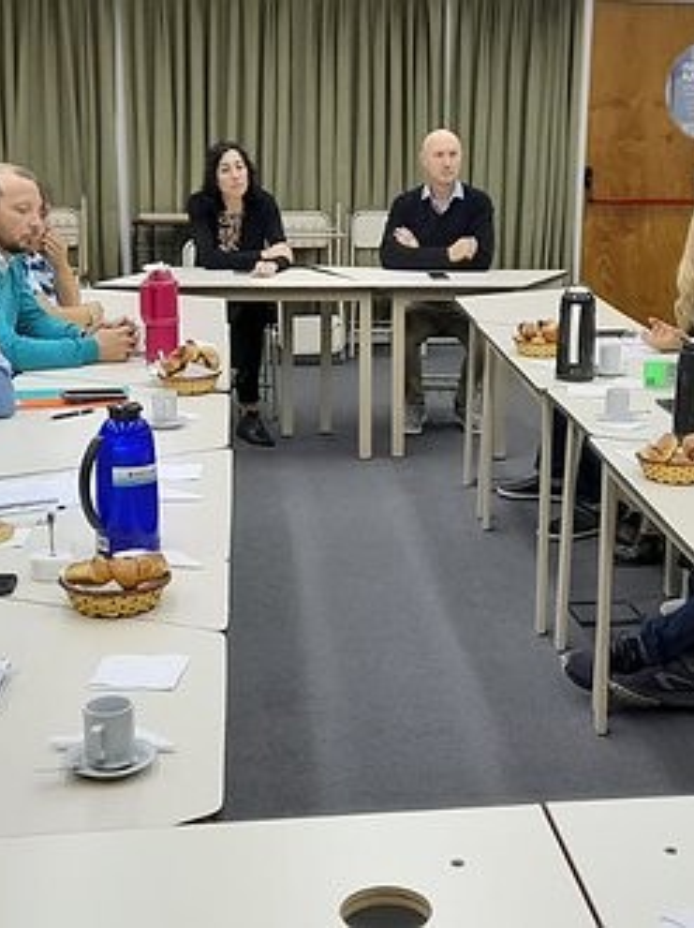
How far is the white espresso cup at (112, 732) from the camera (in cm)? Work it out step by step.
Edge pixels: (109, 694), (109, 769)
True size ≈ 8.9 cm
Size in the image = 769 - 694 = 75 px
Focal length ≈ 1390 px
Depth = focal length × true size / size in the image = 1390 × 8.9 / 75 = 164.9 cm
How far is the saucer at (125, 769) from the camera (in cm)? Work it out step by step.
Edge pixels: (67, 764), (157, 758)
True size ≈ 10.7 cm
Size in the image = √((157 - 67)² + (764 - 758)²) = 90 px
Depth = focal length × true size / size in the image = 1390 × 10.7 / 90 = 165.3 cm
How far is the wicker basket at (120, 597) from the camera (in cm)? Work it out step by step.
Edge pixels: (59, 585), (168, 583)
True size ≈ 16.5 cm
Size in the image = √((168 - 59)² + (585 - 583)²) = 109 px
Depth = focal length × true size / size in the image = 1390 × 16.5 / 109 = 210.4 cm
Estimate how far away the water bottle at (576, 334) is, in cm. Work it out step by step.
Edge pixels: (579, 285), (574, 383)
True size ≈ 28.6 cm
Size in the image = √((579 - 574)² + (383 - 285)²) = 98 px
Depth = focal length × true size / size in the image = 1390 × 28.6 / 98 = 405.7 cm
